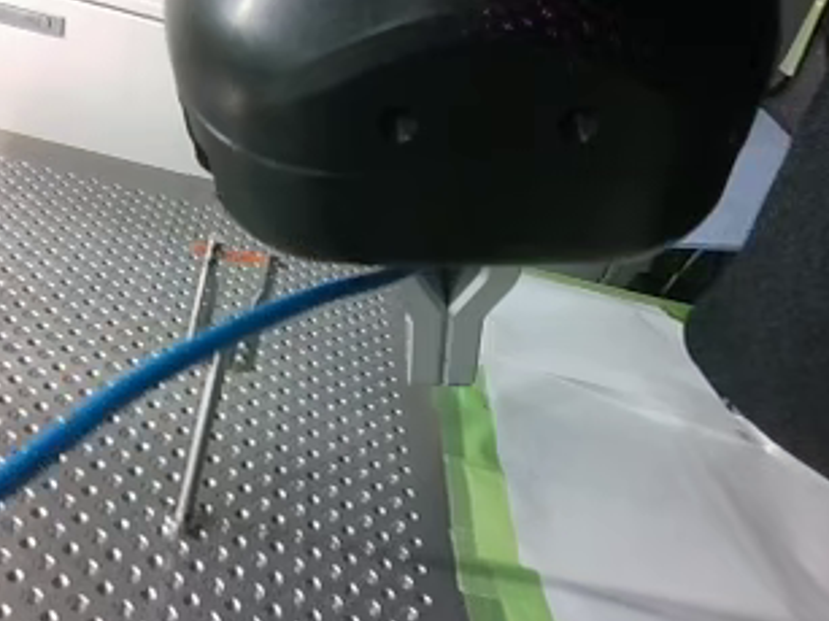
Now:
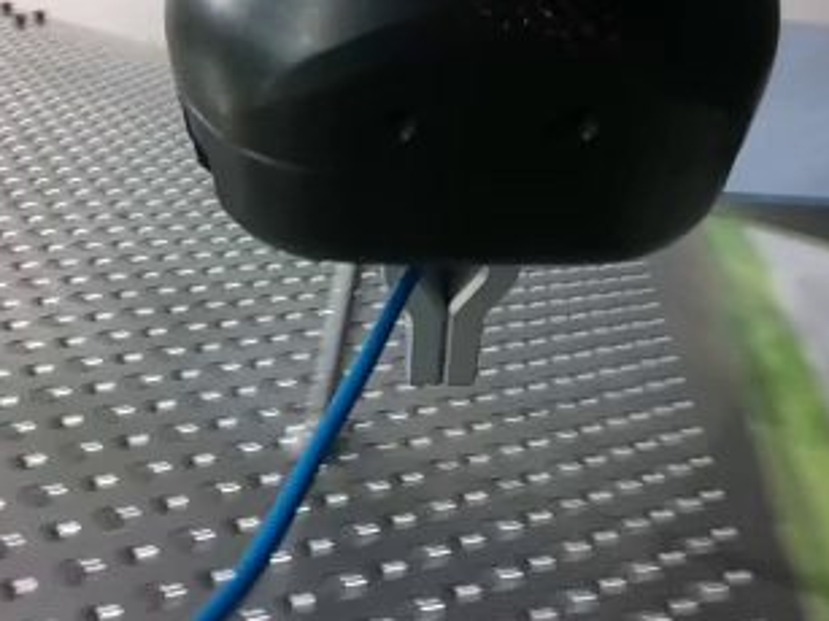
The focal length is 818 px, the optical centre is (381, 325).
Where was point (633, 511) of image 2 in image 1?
[371, 536]
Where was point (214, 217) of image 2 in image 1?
[74, 334]
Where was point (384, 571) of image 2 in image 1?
[234, 601]
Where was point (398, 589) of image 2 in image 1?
[243, 611]
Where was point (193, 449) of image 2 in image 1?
[111, 543]
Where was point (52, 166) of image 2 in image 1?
out of view
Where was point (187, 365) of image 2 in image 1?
[91, 479]
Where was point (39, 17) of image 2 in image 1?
out of view
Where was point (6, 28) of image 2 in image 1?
out of view
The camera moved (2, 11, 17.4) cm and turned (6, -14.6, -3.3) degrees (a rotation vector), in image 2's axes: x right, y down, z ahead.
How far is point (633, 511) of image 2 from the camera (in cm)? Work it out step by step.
In image 1: (371, 536)
Lens distortion: small
Corrected for the turn = (371, 536) rotated by (-6, 14.6, 3.3) degrees = (571, 643)
Shift in y = 643 - 511 = 132 px
Pixels from centre = 643 - 325 = 318 px
Depth = (focal length × move down - pixels from centre × move ahead) / shift = (818 × 11 - 318 × 17.4) / 132 = (8998 - 5533.2) / 132 = 3464.8 / 132 = 26.2 cm
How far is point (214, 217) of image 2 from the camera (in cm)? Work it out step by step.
In image 1: (74, 334)
Lens distortion: small
Corrected for the turn = (74, 334) rotated by (-6, 14.6, 3.3) degrees = (292, 406)
Shift in y = 406 - 217 = 189 px
Pixels from centre = 406 - 325 = 81 px
Depth = (focal length × move down - pixels from centre × move ahead) / shift = (818 × 11 - 81 × 17.4) / 189 = (8998 - 1409.4) / 189 = 7588.6 / 189 = 40.2 cm
